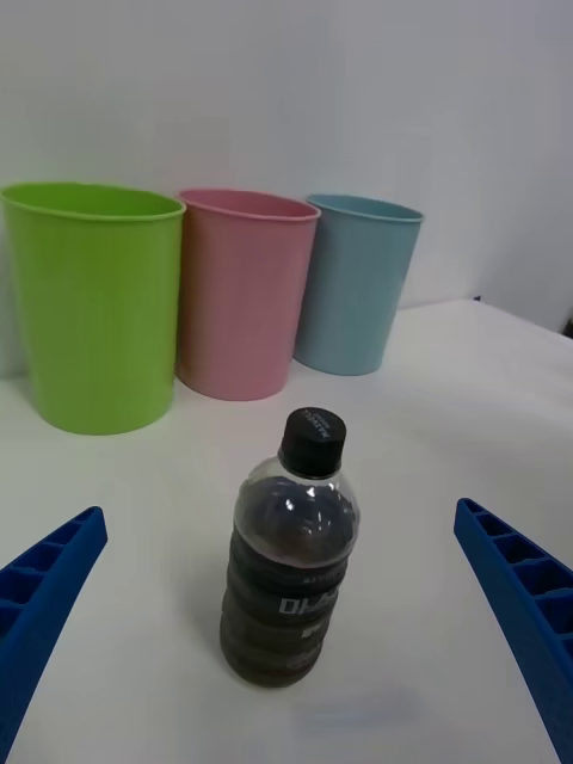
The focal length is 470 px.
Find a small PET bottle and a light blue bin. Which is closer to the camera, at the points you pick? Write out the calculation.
Small PET bottle: at (290, 558), depth ≈ 23.0 cm
Light blue bin: at (355, 284), depth ≈ 60.9 cm
Depths: 23.0 < 60.9
Closer to the camera: small PET bottle
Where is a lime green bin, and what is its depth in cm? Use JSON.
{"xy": [93, 303], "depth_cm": 41.5}
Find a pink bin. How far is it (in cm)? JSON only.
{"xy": [244, 294], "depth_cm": 51.0}
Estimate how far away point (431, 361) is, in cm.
76.5
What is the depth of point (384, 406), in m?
0.62
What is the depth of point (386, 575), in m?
0.38
